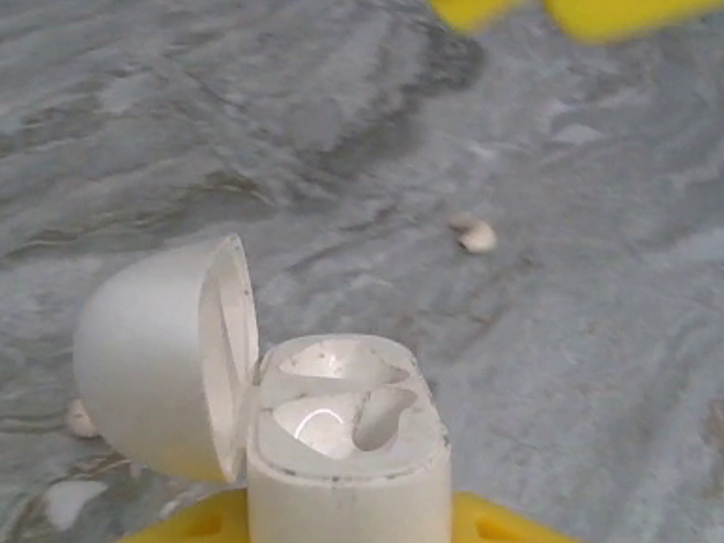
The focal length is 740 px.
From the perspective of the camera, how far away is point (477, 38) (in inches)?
22.14

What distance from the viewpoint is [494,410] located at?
312mm

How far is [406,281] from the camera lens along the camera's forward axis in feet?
1.197

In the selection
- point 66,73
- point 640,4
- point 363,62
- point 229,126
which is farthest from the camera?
point 363,62

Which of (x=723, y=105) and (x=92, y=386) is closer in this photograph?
(x=92, y=386)

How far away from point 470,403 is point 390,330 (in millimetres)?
52

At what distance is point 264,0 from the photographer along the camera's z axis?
0.586m

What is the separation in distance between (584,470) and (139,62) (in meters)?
0.390

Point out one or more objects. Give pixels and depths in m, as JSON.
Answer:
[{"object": "charging case", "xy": [347, 444], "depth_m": 0.073}]

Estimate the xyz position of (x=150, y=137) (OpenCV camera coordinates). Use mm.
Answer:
(-128, -81, 437)

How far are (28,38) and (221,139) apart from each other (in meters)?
0.193

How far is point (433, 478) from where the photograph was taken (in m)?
0.067

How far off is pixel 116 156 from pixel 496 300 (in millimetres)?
232

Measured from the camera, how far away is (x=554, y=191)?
42.7 cm

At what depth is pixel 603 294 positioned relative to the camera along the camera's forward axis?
0.368 m

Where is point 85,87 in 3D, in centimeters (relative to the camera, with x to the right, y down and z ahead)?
(-18.3, -12.1, 47.5)

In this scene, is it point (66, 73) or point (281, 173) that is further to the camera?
point (66, 73)

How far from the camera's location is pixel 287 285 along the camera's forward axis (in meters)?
0.357
